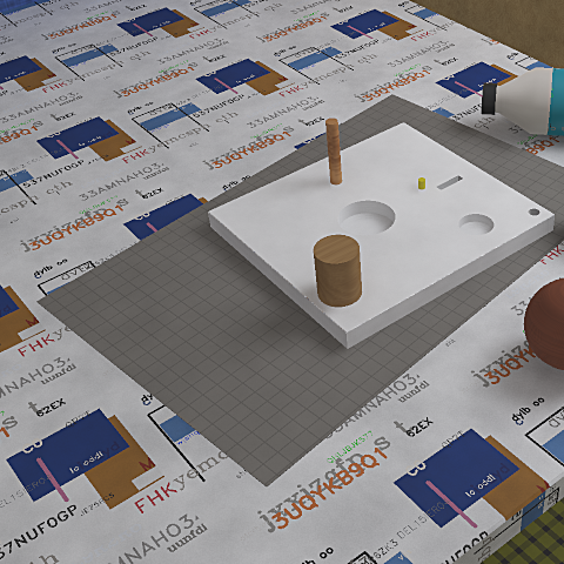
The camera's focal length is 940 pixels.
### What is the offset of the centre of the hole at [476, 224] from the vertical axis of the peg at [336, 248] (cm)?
13.7 cm

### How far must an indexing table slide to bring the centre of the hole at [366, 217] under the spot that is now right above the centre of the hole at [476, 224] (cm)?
9.2 cm

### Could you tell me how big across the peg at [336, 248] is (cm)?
3.4 cm

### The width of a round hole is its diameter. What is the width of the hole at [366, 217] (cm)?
4.9 cm

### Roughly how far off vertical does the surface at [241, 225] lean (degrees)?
90 deg

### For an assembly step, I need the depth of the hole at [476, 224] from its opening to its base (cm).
0.8 cm

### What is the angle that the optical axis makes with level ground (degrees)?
40 deg

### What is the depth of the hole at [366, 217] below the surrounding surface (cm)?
1.3 cm

